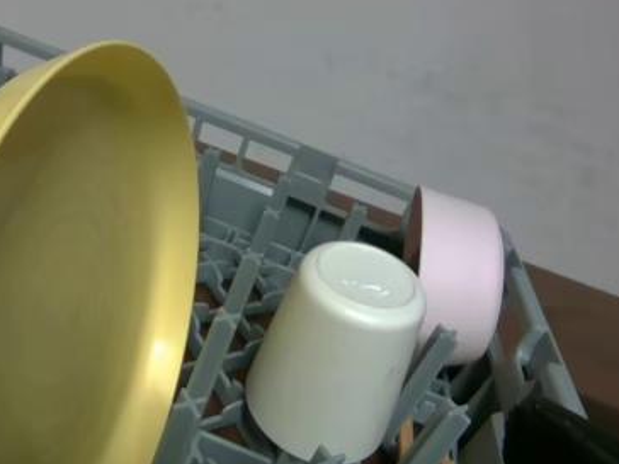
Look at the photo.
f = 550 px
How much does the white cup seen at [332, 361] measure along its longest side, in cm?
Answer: 10.1
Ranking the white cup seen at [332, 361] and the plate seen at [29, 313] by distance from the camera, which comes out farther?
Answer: white cup
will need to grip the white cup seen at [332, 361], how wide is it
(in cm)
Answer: 6.2
